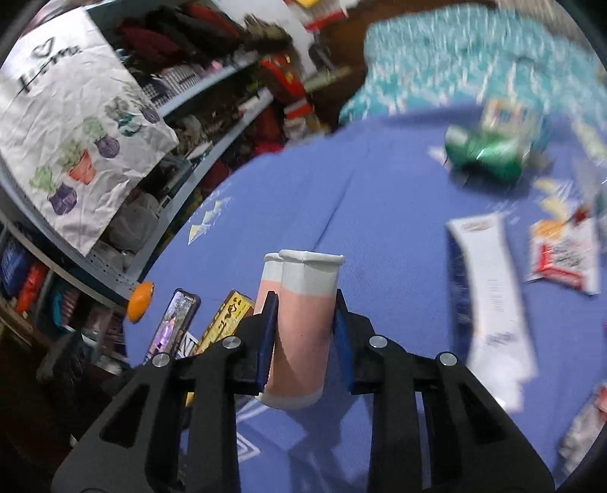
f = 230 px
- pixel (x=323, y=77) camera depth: 1500 mm
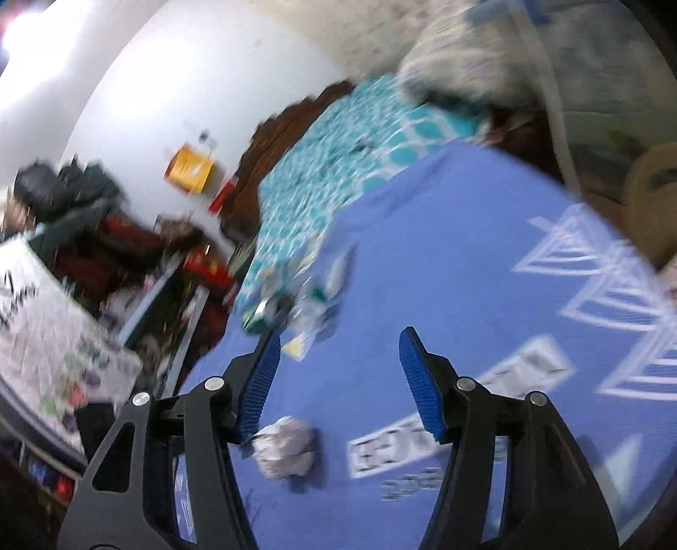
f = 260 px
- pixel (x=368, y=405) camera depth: 223 mm
